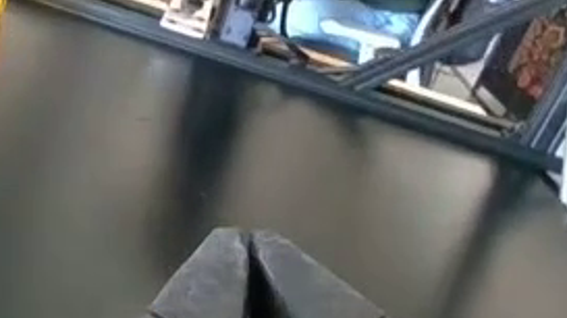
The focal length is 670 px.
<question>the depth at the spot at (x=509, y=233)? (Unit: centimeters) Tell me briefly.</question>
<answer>From where the picture was taken, the spot at (x=509, y=233) is about 59.5 centimeters away.</answer>
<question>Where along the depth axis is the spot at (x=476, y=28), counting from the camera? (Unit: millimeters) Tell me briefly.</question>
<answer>The spot at (x=476, y=28) lies at roughly 742 millimeters from the camera.</answer>
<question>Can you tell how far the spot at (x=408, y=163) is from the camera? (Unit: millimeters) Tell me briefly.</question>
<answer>The z-distance from the camera to the spot at (x=408, y=163) is 655 millimeters.</answer>
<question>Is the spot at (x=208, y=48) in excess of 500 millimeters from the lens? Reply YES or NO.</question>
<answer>YES</answer>
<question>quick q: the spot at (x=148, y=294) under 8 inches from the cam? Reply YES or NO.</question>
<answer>NO</answer>
